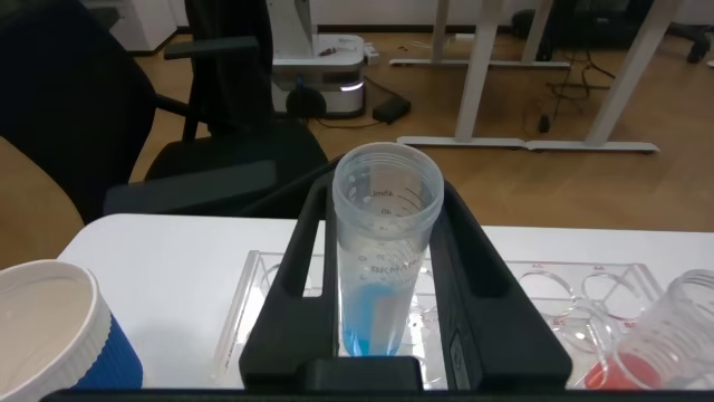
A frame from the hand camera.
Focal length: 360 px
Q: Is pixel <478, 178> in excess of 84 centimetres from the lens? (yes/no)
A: Yes.
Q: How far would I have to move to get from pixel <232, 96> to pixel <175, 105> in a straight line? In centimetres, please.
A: approx 39.1 centimetres
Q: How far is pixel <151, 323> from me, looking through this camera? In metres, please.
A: Pixel <151, 323> sits about 0.263 metres away.
